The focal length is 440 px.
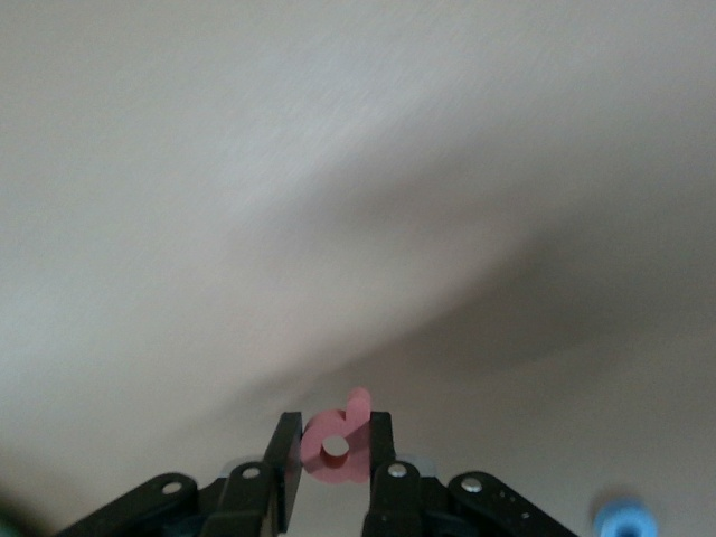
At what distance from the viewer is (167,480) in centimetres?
10.9

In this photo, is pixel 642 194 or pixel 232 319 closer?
pixel 642 194

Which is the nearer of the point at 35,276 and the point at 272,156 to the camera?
the point at 272,156

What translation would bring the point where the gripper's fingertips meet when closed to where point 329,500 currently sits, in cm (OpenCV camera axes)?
(-0.5, 5.0, 4.8)

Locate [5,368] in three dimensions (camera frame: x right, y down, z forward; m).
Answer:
(-0.174, 0.046, 0.209)

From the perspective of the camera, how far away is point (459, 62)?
6.29 inches

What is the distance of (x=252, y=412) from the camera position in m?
0.20

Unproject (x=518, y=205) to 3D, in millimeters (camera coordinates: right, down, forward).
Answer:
(62, -27, 170)

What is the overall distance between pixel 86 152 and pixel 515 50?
17.5cm

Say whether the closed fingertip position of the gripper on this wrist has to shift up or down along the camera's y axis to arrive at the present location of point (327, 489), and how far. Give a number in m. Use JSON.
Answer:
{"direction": "down", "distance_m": 0.043}

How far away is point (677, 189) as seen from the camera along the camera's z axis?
0.538 feet

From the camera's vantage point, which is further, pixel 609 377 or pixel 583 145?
pixel 609 377

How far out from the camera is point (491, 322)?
183 mm

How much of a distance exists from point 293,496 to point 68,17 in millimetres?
197

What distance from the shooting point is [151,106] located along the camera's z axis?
0.17m

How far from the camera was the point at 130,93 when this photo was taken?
0.565 ft

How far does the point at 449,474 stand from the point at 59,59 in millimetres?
244

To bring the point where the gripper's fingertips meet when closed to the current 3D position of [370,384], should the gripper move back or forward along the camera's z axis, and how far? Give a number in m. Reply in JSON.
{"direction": "forward", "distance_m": 0.031}

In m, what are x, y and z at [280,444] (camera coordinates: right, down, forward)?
(-0.025, 0.054, 0.135)

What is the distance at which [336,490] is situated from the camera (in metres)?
0.21

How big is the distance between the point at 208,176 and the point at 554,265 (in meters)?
0.15

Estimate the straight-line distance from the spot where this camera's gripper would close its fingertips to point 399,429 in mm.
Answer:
46

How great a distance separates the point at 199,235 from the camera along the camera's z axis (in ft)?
0.60

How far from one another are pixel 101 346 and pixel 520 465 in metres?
0.20

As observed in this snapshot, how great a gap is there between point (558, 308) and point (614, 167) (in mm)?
59
